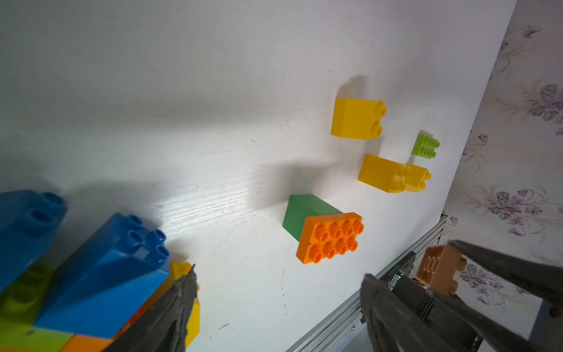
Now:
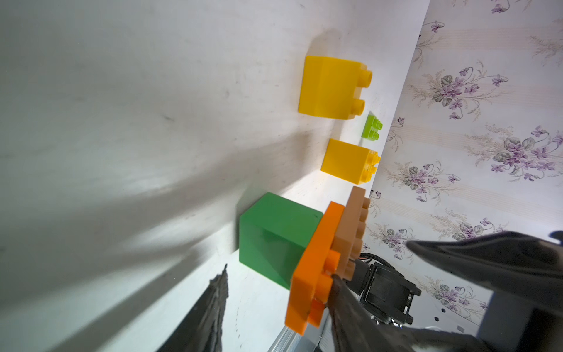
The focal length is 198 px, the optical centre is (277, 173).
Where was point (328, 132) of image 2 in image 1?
[363, 149]
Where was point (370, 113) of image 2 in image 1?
[422, 132]
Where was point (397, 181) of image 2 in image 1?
[479, 207]
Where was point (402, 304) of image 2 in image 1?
[467, 341]
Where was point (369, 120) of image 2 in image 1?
[420, 138]
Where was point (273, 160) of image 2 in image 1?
[311, 166]
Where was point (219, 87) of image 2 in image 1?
[277, 124]
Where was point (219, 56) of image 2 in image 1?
[278, 110]
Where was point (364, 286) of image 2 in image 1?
[421, 311]
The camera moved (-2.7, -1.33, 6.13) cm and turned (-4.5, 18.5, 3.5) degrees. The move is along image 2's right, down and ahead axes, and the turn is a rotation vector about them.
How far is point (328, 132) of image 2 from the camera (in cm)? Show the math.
Match in image 1: (363, 149)
Lens distortion: small
Corrected for the turn = (363, 149) rotated by (4.5, -18.5, -3.5) degrees = (293, 132)
Parallax in x = 293 - 328 = -35 px
Pixels from centre = 293 - 277 = 16 px
Depth = (focal length * move right - pixels from centre * move ahead) / parallax = (198 * (-2.7) - 16 * 6.13) / (-35) = (-534.6 - 98.08) / (-35) = -632.68 / (-35) = 18.1 cm
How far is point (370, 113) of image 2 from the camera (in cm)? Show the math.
Match in image 1: (422, 132)
Lens distortion: small
Corrected for the turn = (422, 132) rotated by (4.5, -18.5, -3.5) degrees = (339, 117)
Parallax in x = 339 - 370 = -31 px
Pixels from centre = 339 - 277 = 62 px
Depth = (focal length * move right - pixels from centre * move ahead) / parallax = (198 * (-2.7) - 62 * 6.13) / (-31) = (-534.6 - 380.06) / (-31) = -914.66 / (-31) = 29.5 cm
